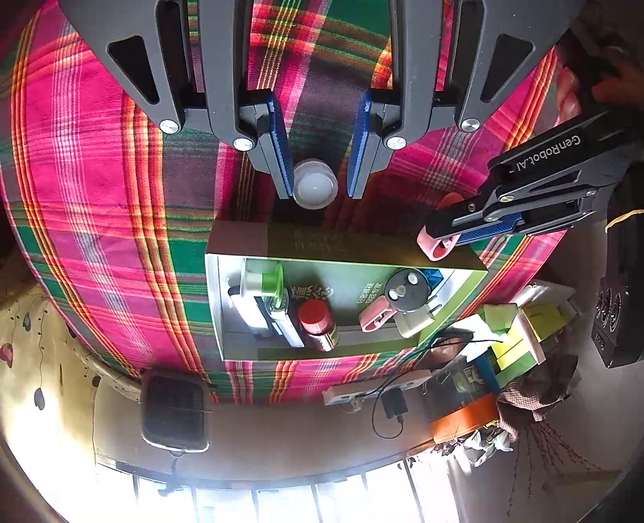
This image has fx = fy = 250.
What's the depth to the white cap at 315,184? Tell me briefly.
Roughly 13.7 cm.
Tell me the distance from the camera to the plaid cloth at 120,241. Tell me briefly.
14.7 cm from the camera.
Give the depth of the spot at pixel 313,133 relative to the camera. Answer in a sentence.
The spot at pixel 313,133 sits about 13.2 cm away.
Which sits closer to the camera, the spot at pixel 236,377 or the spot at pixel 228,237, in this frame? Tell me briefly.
The spot at pixel 228,237, by the look of it.
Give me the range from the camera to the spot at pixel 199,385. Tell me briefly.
Looks like 31.6 cm.
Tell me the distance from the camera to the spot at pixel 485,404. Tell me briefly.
46.3 cm.
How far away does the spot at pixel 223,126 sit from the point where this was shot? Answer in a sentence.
It's 6.5 cm away.
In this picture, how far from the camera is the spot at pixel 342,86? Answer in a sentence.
It's 11.4 cm away.
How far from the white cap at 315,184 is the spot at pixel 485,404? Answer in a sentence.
I get 70.5 cm.
